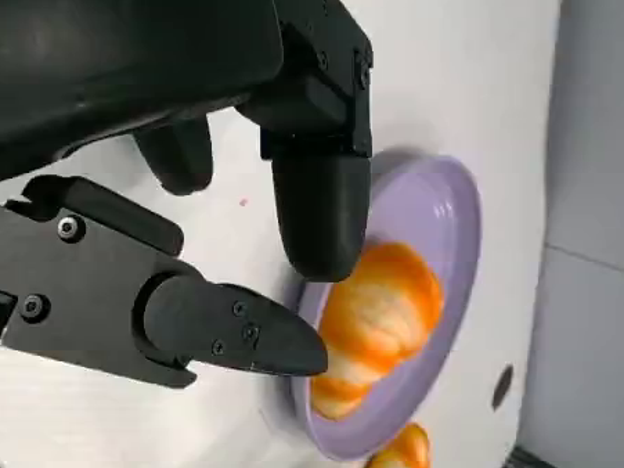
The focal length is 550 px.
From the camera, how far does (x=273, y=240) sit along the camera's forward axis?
27.1 centimetres

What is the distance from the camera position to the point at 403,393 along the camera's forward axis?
406 mm

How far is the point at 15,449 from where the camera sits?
0.193 meters

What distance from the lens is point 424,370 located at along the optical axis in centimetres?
41.7

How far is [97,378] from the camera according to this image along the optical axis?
212mm

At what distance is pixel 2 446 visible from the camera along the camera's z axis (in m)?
0.188

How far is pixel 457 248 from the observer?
406 millimetres

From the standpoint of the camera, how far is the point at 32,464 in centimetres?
20.0

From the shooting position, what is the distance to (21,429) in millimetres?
193
